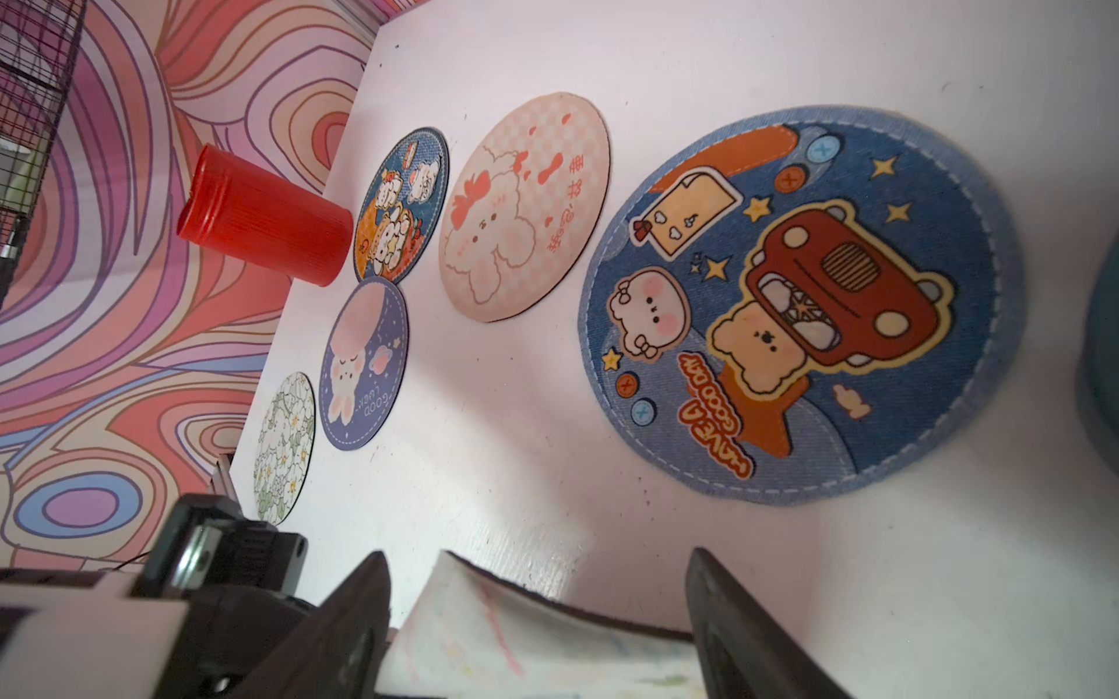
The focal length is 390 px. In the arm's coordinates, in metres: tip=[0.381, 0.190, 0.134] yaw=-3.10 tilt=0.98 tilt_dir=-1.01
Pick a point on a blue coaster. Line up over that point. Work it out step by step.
Blue coaster: at (802, 311)
Spot straight below the gripper: (694, 537)
Gap right in the image ≈ 0.061 m
Gap up in the image ≈ 0.092 m
Image right, in the arm's axes = (cos(yaw), sin(yaw)) = (cos(-3.10), sin(-3.10)) = (-0.999, -0.042)
Image up, in the arm's axes = (-sin(yaw), cos(yaw)) = (0.042, -0.999)
Move = gap right × image right + gap up × image up = 0.061 × (-0.999, -0.042) + 0.092 × (0.042, -0.999) = (-0.057, -0.094) m
New position = tip + move = (0.381, 0.190) + (-0.057, -0.094) = (0.324, 0.096) m
Distance to move = √((-0.057)² + (-0.094)²) = 0.110 m
Lined up before moving (within 0.02 m)? 0.110 ≥ 0.02, so no
